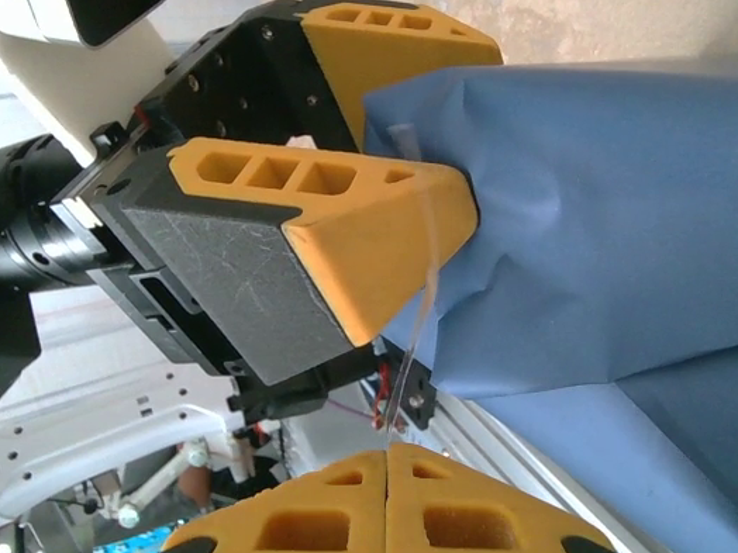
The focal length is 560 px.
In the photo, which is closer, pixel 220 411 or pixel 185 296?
pixel 185 296

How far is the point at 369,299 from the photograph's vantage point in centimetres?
11.4

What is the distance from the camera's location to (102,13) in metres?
0.13

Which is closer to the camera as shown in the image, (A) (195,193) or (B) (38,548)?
(A) (195,193)

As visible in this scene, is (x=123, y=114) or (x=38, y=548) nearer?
(x=123, y=114)

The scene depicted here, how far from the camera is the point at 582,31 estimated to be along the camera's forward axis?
0.25 metres

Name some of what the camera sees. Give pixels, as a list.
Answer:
- thin clear strip [431, 276]

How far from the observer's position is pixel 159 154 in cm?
12.7

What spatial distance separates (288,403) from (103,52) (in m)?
0.35

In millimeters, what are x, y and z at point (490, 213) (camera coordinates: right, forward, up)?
(25, 114, 13)

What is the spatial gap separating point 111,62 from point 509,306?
5.14 inches

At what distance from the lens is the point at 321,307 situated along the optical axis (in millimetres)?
115

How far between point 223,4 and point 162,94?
558 millimetres

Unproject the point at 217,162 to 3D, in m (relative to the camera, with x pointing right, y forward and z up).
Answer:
(-0.033, 0.121, 0.025)

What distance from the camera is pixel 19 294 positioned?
229mm

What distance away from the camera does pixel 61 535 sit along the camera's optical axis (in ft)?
2.73

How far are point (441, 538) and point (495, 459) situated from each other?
0.37 meters

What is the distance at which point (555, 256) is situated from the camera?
0.10 meters
